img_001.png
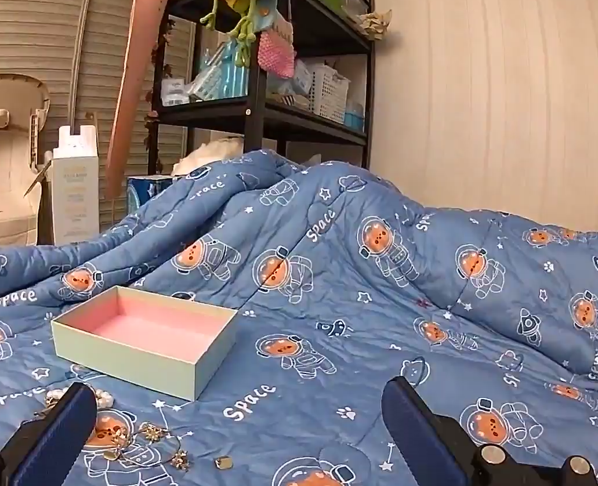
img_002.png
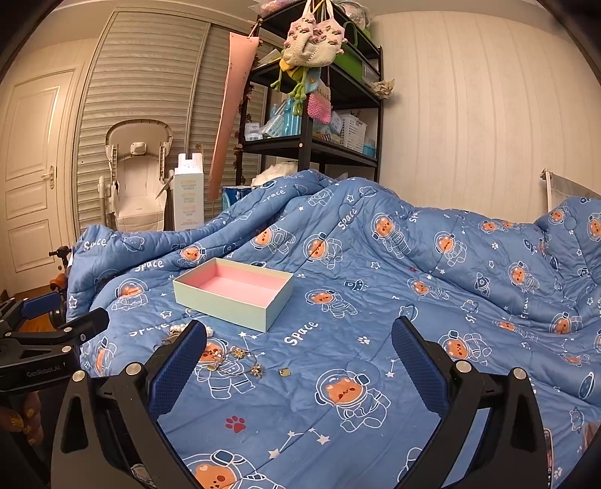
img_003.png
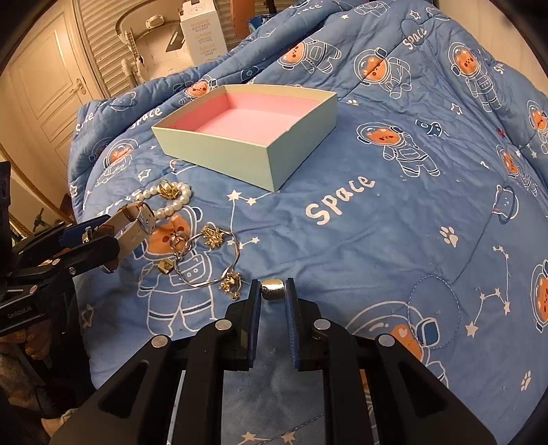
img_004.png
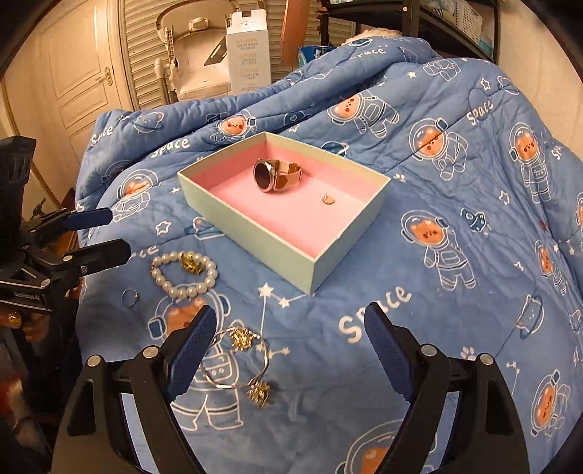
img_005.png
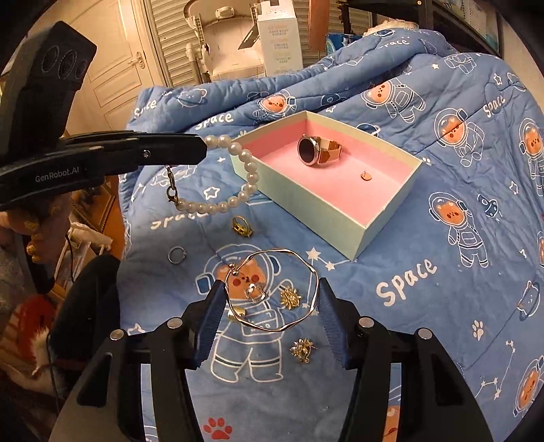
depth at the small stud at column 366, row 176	249 millimetres
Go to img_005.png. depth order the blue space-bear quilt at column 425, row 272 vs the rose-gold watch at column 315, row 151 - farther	the rose-gold watch
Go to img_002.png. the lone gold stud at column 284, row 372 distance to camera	278 millimetres
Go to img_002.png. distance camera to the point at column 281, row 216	685 millimetres
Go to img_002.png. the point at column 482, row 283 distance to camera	455 millimetres
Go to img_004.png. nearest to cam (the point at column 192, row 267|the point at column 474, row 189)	the point at column 192, row 267
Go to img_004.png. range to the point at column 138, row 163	288 millimetres
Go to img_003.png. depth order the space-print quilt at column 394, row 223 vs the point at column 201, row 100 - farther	the point at column 201, row 100
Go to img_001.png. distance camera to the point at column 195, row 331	476 millimetres
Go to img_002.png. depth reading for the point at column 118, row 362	217 millimetres
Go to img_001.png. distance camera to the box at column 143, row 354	326 millimetres
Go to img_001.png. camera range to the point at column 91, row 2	1292 millimetres
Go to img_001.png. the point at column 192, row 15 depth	1135 millimetres
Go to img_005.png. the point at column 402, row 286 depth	156 millimetres
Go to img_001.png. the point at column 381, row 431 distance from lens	326 millimetres
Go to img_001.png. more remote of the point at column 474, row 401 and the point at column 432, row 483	the point at column 474, row 401
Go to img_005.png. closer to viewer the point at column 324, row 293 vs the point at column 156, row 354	the point at column 156, row 354
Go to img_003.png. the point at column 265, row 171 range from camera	167 millimetres
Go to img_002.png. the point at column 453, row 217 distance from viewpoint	599 millimetres
